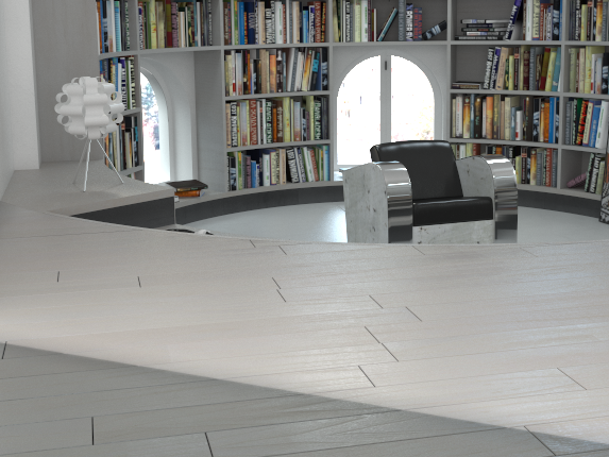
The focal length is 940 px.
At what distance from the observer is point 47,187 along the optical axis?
4.52 m

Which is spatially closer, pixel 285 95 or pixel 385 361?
pixel 385 361

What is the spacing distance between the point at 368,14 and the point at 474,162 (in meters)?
2.30

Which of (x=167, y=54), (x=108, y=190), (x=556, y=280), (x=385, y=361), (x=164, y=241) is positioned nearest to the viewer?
(x=385, y=361)

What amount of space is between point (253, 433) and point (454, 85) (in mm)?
5914

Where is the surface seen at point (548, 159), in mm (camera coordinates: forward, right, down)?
(7173, 1866, -524)

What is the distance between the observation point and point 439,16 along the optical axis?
7603mm

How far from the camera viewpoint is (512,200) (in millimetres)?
5448

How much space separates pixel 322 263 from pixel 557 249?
813mm

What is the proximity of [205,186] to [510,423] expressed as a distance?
17.5ft

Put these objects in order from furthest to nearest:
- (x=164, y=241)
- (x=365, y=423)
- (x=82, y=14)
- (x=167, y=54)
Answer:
1. (x=167, y=54)
2. (x=82, y=14)
3. (x=164, y=241)
4. (x=365, y=423)

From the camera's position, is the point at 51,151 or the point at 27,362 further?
the point at 51,151

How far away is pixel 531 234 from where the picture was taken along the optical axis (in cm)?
643

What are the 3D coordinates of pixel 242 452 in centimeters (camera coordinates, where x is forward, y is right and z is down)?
(177, -11, 41)

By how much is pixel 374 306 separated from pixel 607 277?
0.76 meters

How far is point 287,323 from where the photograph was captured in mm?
2483

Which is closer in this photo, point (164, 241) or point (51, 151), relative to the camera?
point (164, 241)

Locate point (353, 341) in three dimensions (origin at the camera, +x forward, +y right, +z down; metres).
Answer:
(2.34, 0.12, 0.28)

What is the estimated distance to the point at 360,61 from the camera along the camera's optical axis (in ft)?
25.8

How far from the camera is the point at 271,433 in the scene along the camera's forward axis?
1.84 meters

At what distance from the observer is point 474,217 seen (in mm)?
5408

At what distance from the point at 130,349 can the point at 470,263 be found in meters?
1.22

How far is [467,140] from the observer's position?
7.45 metres
